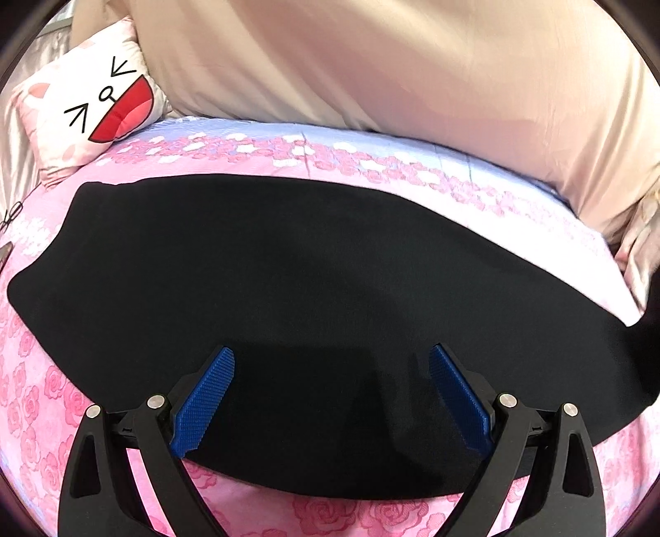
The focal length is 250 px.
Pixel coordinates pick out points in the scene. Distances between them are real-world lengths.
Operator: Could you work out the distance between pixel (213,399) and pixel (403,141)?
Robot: 49.4 cm
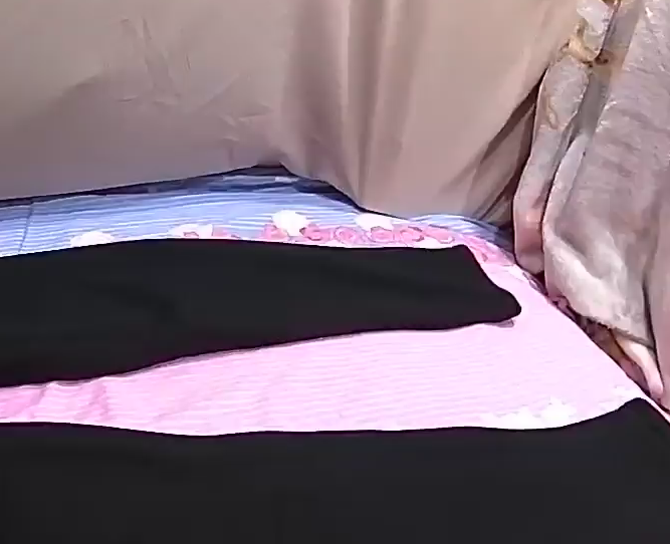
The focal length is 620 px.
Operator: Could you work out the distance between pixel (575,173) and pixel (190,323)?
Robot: 39.2 cm
